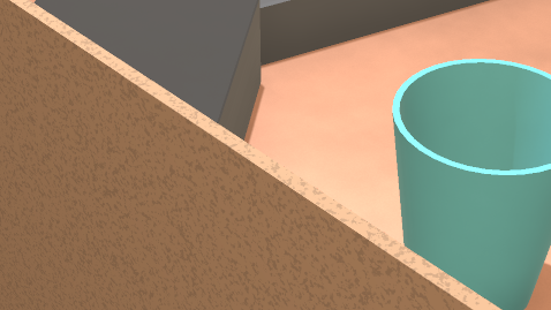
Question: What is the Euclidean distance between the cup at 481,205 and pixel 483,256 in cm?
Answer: 3.2 cm.

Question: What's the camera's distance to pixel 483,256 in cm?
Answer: 47.2 cm.

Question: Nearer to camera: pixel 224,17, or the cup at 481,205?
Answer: The cup at 481,205.

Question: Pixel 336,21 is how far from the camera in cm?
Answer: 68.8 cm.

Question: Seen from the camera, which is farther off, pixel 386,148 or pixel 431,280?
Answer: Pixel 386,148.

